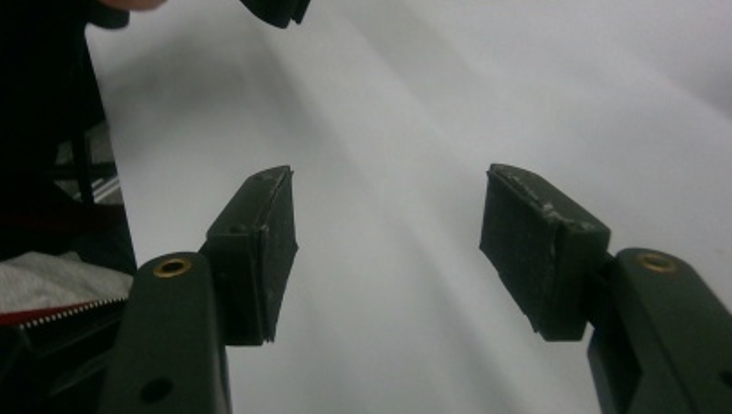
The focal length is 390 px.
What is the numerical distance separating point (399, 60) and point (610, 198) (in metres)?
0.140

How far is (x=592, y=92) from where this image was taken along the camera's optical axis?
192mm

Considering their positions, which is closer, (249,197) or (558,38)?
(249,197)

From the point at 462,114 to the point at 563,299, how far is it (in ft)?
0.494

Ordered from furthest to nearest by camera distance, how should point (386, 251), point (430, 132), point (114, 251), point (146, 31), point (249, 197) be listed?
point (146, 31), point (114, 251), point (430, 132), point (386, 251), point (249, 197)

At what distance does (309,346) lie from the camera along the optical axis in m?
0.177

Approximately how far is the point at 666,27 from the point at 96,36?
44.3 cm

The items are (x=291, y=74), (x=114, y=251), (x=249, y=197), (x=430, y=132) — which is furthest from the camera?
(x=114, y=251)

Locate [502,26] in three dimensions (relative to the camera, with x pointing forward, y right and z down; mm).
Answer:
(228, 79, -105)

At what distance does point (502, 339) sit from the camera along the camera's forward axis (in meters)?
0.156

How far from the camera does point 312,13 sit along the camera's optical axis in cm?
28.3

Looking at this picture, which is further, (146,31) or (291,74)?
(146,31)

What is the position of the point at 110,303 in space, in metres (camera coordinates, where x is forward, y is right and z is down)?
(0.220, -0.145, 0.055)

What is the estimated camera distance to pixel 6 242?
30.2 cm

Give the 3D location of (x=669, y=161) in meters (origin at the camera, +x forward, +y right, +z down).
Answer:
(0.167, 0.130, -0.020)

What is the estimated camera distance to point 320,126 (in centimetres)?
23.4

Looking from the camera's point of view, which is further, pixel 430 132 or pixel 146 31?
pixel 146 31

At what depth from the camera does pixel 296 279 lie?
194mm

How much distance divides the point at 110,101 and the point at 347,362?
0.928 ft

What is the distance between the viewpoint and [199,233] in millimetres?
225

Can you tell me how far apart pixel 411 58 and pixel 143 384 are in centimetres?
22.6

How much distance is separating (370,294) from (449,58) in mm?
143

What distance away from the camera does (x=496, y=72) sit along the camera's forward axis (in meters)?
0.214
